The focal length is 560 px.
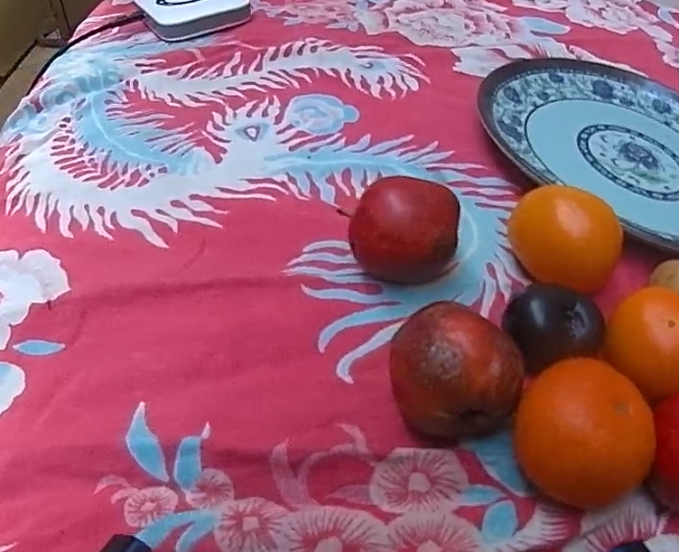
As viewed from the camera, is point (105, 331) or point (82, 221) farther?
point (82, 221)

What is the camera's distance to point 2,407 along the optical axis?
5.39 inches

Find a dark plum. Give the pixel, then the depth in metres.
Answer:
[553,325], 0.129 metres

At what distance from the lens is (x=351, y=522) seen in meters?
0.113

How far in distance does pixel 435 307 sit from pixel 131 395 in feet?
0.271

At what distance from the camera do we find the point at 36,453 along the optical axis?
0.126 metres

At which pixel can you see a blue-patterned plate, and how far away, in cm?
(630, 154), 21.7 cm

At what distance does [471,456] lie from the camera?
12.2 centimetres

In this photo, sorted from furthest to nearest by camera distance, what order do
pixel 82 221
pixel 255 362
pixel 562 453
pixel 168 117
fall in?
pixel 168 117 > pixel 82 221 > pixel 255 362 > pixel 562 453

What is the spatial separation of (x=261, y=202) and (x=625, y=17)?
389 mm

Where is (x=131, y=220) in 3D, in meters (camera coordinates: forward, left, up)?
(0.188, 0.074, 0.022)

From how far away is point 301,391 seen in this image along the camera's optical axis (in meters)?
0.138

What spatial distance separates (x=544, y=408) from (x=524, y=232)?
63mm

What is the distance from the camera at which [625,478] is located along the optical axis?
100mm

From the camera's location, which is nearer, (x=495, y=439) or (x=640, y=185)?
(x=495, y=439)

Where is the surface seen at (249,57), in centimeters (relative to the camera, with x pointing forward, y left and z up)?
(27.8, 4.8, 11.9)

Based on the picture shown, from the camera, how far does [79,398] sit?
138 millimetres

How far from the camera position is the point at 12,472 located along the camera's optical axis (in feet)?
0.402

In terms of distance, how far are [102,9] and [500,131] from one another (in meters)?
0.347
